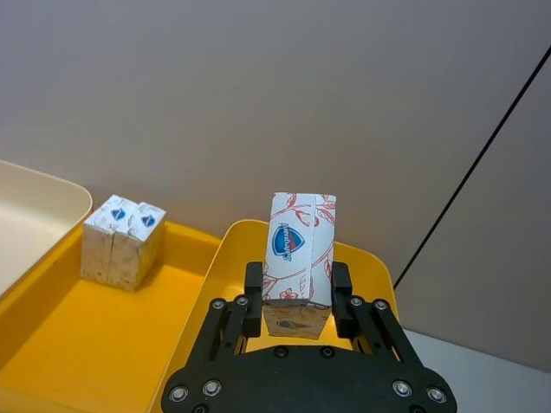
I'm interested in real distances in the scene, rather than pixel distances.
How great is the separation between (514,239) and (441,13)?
259 mm

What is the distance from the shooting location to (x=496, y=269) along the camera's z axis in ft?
1.345

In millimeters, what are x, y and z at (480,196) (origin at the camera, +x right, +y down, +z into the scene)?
(220, -11, 362)

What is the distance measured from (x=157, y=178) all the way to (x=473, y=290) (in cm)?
43.0

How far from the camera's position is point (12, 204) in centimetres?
48.3

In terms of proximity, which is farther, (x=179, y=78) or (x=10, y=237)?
(x=10, y=237)

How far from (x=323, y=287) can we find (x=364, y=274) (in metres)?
0.299

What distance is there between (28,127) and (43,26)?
135mm

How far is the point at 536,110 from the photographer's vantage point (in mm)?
305

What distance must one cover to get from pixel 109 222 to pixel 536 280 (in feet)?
1.664

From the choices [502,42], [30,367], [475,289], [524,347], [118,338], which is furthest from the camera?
[524,347]

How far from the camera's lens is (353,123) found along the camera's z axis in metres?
0.346

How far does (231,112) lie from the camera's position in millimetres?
364

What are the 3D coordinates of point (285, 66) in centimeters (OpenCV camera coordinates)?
(1.0, -13.5, 32.7)

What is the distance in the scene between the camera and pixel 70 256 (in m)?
0.393

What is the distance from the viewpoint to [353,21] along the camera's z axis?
29.5cm

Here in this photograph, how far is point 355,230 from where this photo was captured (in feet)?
1.378

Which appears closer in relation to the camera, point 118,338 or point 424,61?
point 424,61

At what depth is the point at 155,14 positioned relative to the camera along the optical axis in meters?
0.322

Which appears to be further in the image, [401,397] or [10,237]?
[10,237]

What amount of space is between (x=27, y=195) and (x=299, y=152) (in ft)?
1.275

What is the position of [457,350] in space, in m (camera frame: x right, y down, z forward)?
(0.263, 0.207, 0.486)

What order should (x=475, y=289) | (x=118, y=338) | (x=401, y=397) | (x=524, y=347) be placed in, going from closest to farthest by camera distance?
(x=401, y=397) → (x=118, y=338) → (x=475, y=289) → (x=524, y=347)
